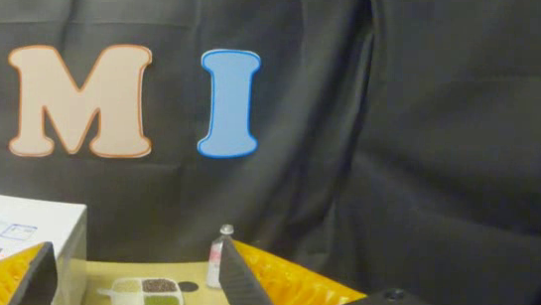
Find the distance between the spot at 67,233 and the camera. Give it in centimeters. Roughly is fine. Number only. 42
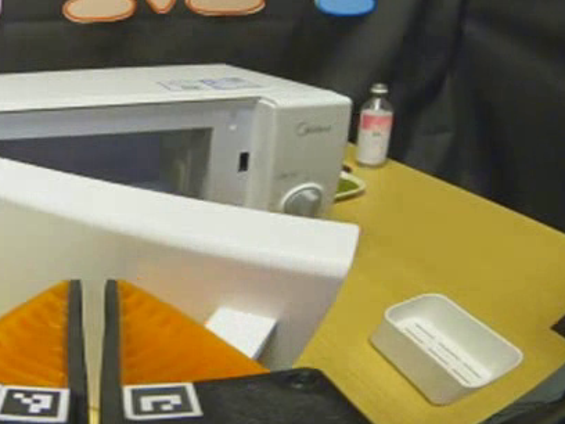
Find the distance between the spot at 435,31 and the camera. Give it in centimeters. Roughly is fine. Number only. 85
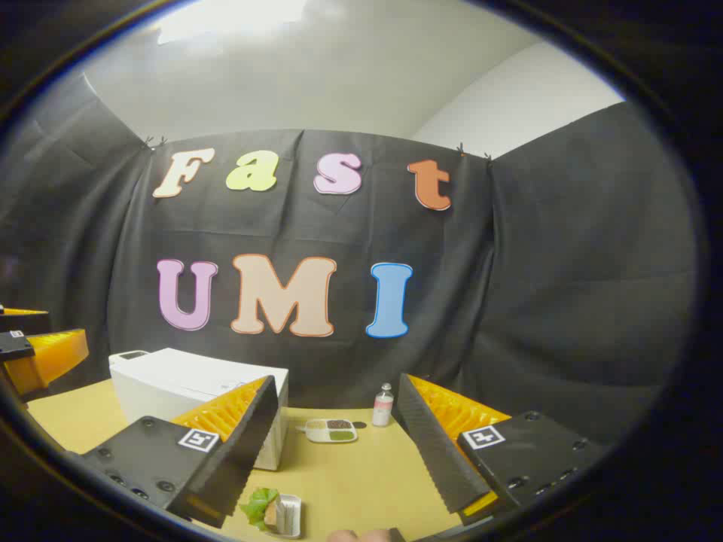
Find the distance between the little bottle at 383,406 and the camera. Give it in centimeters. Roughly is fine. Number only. 69
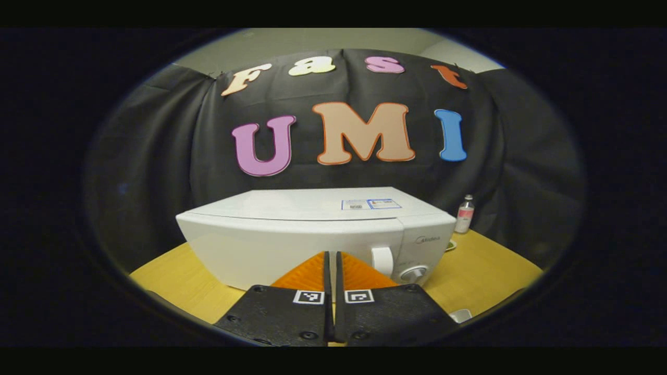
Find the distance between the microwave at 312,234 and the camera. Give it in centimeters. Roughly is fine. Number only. 17
